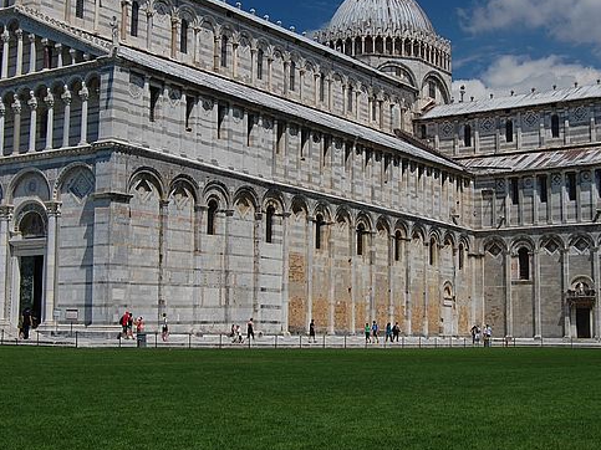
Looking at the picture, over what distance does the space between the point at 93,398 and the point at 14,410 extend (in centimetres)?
217

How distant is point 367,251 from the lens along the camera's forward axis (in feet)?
188

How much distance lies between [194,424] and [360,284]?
44.4 metres

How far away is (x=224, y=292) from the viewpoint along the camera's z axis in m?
46.1

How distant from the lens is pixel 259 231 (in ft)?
159

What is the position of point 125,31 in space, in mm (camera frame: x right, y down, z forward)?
(-9188, -10133, 51214)

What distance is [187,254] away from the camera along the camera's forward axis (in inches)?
1739

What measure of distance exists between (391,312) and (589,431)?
4692cm

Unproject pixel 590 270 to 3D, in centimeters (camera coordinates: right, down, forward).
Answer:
(1939, 303, 6615)

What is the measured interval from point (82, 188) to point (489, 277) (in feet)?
120

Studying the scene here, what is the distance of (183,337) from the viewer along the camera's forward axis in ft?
140

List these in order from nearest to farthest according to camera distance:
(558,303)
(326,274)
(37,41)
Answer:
(37,41) → (326,274) → (558,303)

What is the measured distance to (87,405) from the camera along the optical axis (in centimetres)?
1446

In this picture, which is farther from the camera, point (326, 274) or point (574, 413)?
point (326, 274)

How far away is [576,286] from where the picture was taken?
6677cm

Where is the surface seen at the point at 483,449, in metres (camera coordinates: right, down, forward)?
(2.00, 2.45, 10.80)

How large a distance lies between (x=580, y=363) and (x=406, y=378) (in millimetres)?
11109

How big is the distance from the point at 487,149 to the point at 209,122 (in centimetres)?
3348

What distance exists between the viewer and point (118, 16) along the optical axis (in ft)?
166

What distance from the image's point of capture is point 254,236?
4838 centimetres

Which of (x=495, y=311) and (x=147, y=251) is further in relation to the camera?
(x=495, y=311)

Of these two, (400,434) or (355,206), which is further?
(355,206)

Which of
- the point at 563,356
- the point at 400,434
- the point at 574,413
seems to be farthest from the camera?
the point at 563,356
